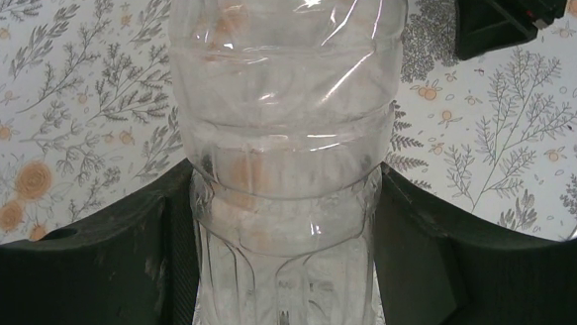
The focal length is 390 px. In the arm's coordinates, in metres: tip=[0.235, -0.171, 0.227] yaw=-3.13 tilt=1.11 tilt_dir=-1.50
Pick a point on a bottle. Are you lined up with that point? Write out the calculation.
Bottle: pixel (288, 17)
Going straight down, the gripper lands at: (286, 161)
Gap right in the picture ≈ 0.010 m
Gap up in the picture ≈ 0.025 m
Picture right, in the arm's axes = (cos(yaw), sin(yaw)) = (cos(-3.13), sin(-3.13)) = (-1.000, -0.012)
Picture up, in the arm's axes = (-sin(yaw), cos(yaw)) = (0.012, -1.000)
Move = gap right × picture right + gap up × picture up = 0.010 × (-1.000, -0.012) + 0.025 × (0.012, -1.000) = (-0.010, -0.025) m
New position = tip + move = (0.235, -0.171) + (-0.010, -0.025) = (0.225, -0.196) m
Length of the move = √((-0.010)² + (-0.025)²) = 0.027 m
Lined up (within 0.02 m)? 0.027 ≥ 0.02, so no
